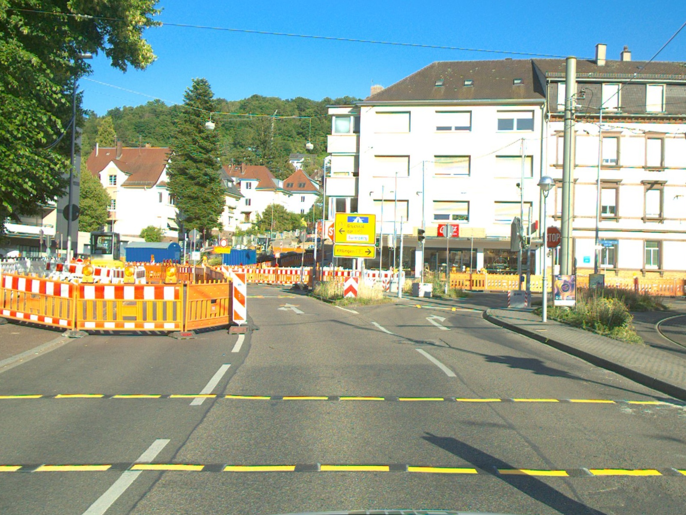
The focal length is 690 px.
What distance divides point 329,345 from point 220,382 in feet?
13.7

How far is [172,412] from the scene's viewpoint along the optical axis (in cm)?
725

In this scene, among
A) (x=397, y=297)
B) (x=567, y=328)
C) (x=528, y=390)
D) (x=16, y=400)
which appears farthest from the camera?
(x=397, y=297)

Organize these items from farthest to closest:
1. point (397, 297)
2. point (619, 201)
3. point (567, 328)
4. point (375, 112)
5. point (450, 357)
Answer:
point (375, 112)
point (619, 201)
point (397, 297)
point (567, 328)
point (450, 357)

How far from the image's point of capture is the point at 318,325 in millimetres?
17341

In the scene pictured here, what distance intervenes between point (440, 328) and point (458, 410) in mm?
9811

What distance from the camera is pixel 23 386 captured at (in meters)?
8.54

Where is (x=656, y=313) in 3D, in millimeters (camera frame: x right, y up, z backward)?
(11493, -1939, -24989)

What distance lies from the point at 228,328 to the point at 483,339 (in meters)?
5.73

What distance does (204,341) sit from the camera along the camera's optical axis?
13.7m

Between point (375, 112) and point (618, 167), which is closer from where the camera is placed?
point (618, 167)

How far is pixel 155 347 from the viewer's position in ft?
41.4

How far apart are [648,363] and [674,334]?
309 inches

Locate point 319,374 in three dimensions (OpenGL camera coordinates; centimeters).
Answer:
(-32, -155, -964)

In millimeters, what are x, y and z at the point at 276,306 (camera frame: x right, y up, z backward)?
(-2322, -1627, -24311)

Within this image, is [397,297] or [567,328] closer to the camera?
[567,328]

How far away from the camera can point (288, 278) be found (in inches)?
1766

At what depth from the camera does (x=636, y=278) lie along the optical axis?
40.0 meters

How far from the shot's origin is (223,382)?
8894 mm

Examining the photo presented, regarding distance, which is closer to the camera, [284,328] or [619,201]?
[284,328]

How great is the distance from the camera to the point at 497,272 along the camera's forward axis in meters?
46.9

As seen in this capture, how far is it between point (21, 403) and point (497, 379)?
5.86 metres

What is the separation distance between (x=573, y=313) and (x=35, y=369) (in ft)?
44.2
